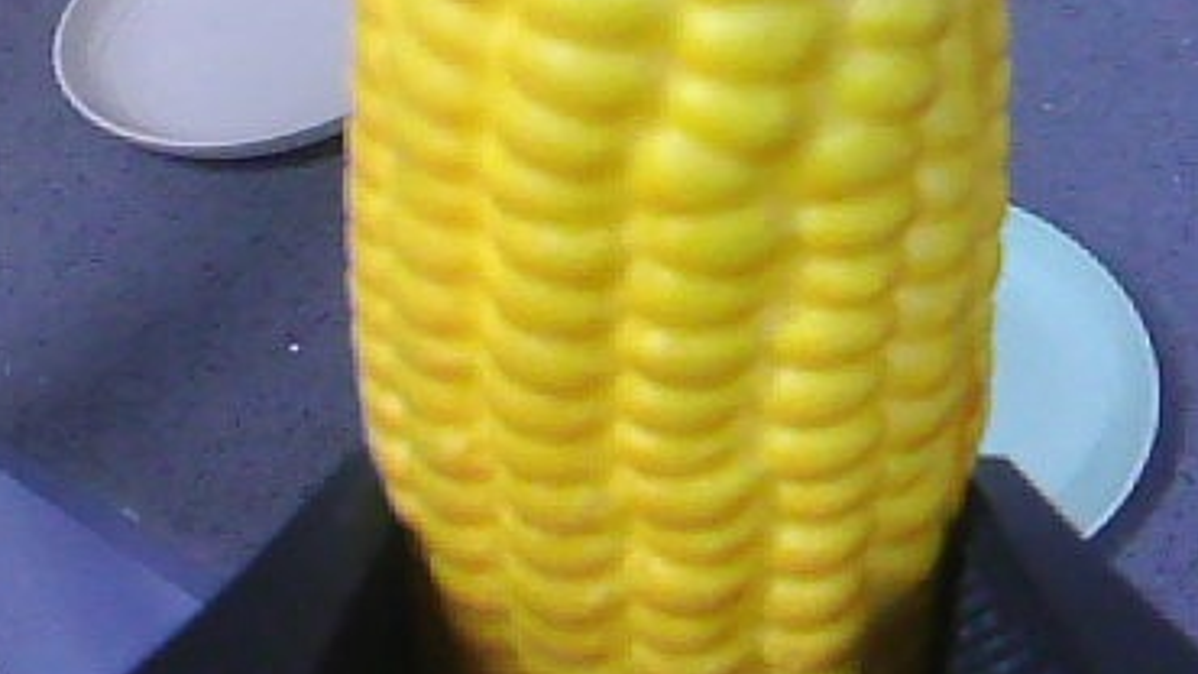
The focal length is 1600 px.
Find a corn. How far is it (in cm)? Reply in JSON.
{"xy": [681, 56], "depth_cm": 7.8}
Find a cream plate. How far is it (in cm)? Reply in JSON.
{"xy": [208, 40], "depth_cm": 82.7}
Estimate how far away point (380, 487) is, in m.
0.104
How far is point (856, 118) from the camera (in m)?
0.082
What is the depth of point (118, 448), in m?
0.653
